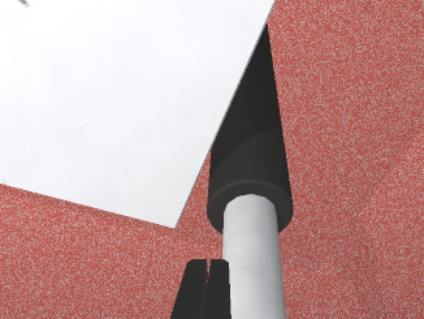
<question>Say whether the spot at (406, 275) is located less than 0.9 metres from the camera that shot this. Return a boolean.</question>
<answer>False</answer>
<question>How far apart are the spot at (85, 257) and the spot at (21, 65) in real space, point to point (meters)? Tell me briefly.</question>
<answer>They're about 1.67 metres apart.</answer>
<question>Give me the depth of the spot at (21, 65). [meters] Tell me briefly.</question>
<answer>Depth: 0.41 metres.</answer>
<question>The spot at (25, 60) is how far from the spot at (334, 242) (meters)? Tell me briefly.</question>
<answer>About 1.65 metres, straight-line.</answer>
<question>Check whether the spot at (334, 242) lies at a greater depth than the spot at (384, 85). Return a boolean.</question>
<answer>True</answer>
